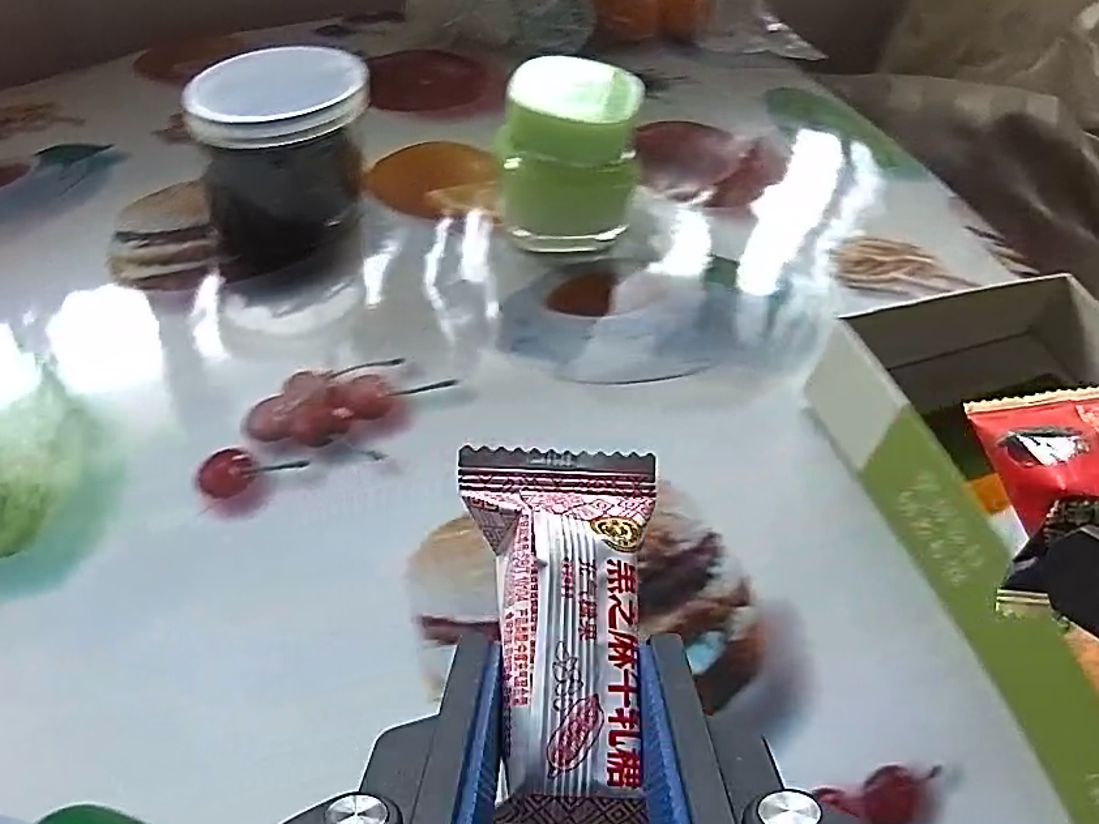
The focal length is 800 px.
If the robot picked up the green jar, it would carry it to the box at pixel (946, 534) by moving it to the right in the frame.
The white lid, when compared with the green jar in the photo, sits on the left.
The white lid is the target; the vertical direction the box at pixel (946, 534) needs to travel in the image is up.
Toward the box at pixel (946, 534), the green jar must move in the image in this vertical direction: down.
